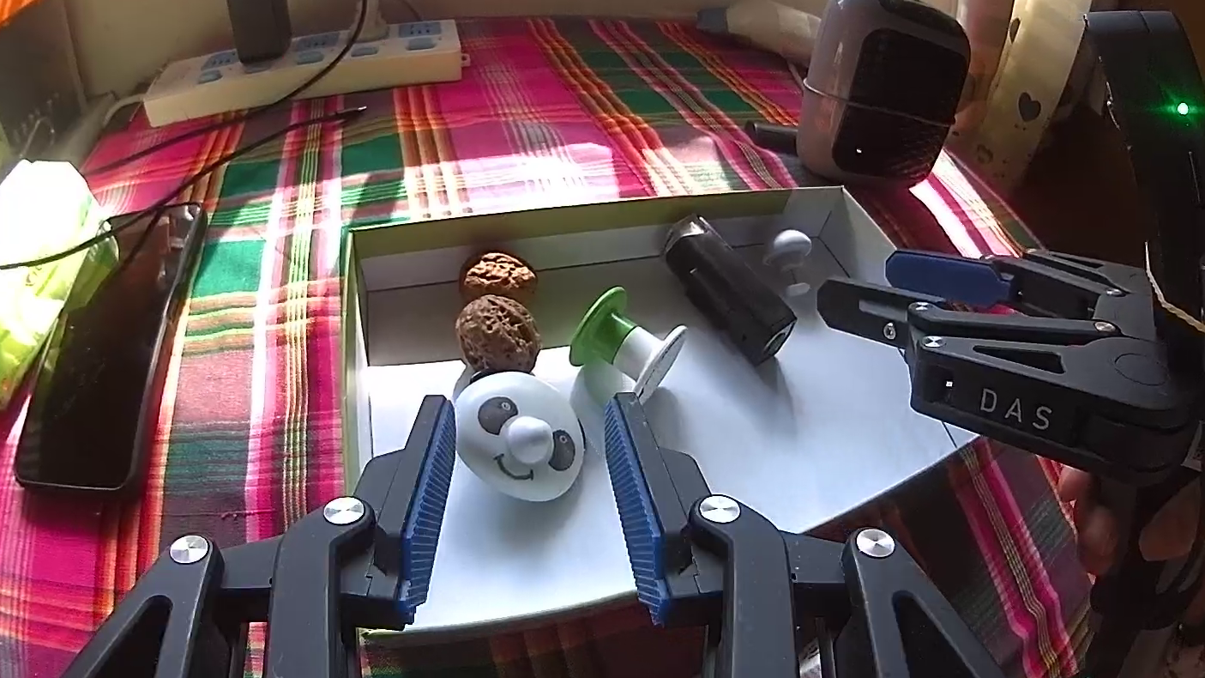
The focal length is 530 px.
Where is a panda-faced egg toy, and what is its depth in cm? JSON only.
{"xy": [521, 440], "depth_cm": 15.1}
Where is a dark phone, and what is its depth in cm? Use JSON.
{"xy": [102, 366], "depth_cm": 17.6}
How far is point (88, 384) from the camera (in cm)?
16.9
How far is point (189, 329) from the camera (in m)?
0.200
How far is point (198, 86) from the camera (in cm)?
32.3
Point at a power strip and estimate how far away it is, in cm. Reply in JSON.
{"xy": [417, 53], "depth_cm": 35.0}
